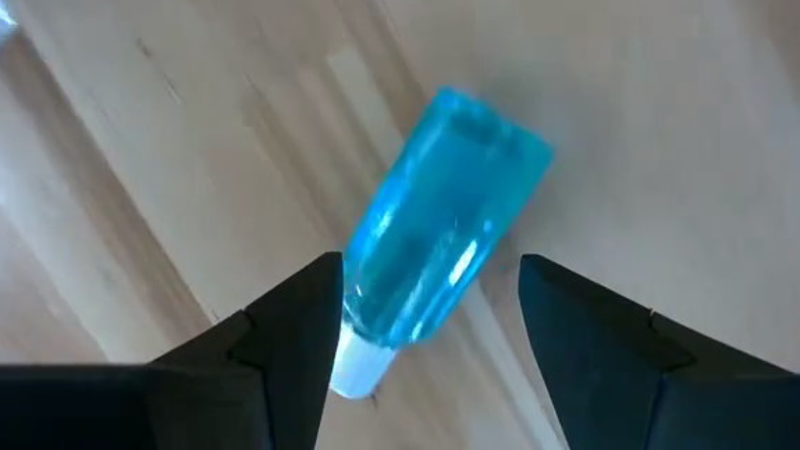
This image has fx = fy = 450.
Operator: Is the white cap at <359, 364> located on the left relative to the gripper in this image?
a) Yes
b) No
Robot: a
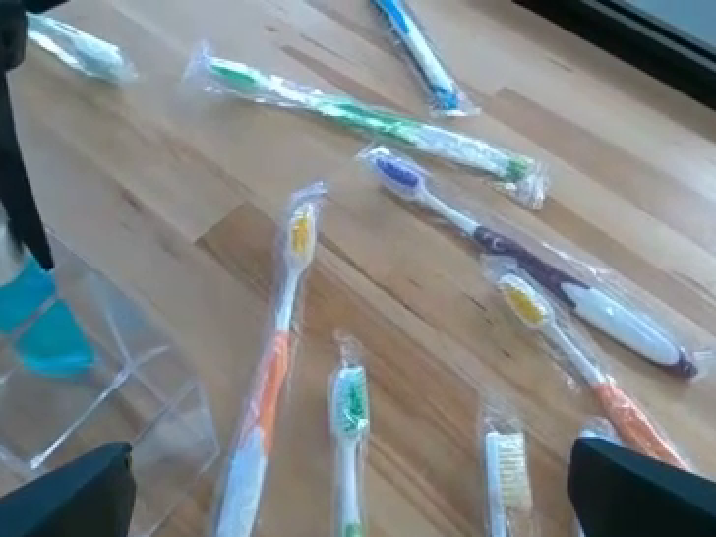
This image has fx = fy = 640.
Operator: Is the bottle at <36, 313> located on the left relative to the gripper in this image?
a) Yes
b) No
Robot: a
